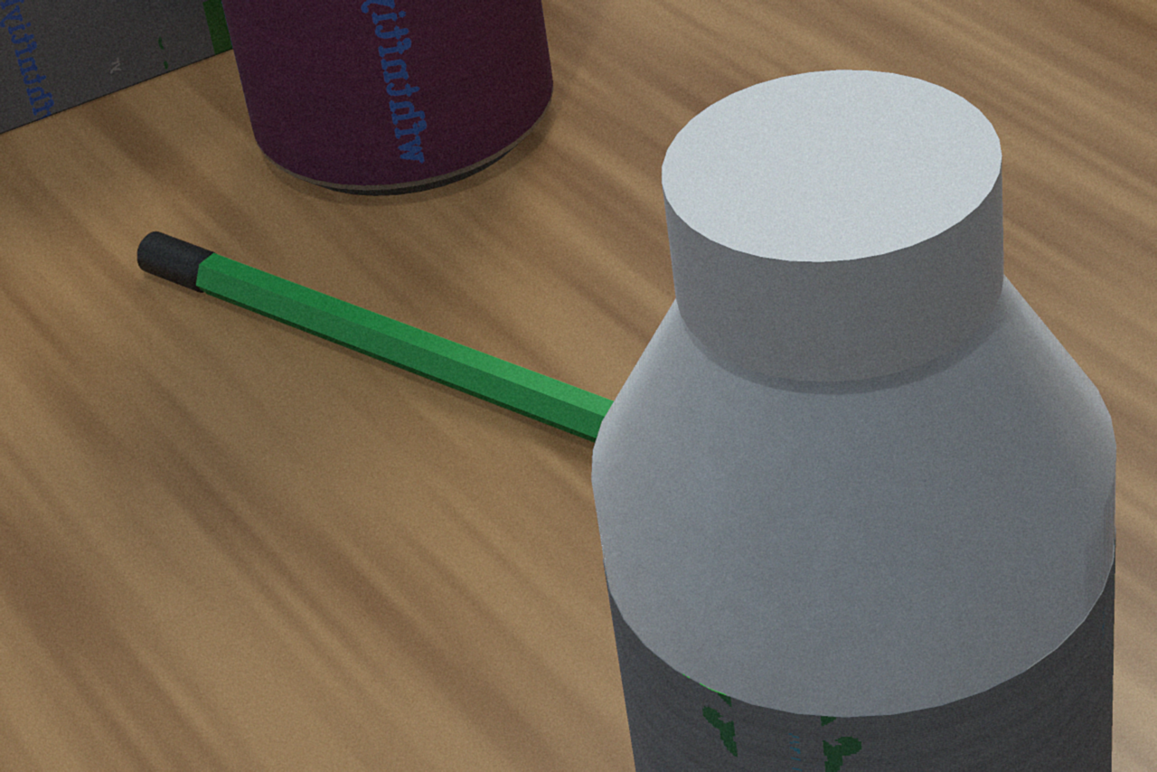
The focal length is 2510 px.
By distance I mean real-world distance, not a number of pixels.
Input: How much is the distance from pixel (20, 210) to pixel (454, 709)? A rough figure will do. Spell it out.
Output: fifteen centimetres
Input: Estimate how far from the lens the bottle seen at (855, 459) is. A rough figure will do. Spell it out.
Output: twenty-two centimetres
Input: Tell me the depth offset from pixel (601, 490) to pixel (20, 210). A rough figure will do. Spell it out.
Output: nineteen centimetres
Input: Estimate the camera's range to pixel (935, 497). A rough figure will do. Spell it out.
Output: twenty-two centimetres
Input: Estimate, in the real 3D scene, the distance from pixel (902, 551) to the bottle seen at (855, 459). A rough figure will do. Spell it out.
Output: one centimetre
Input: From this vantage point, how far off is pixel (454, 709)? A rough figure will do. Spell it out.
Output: thirty-three centimetres
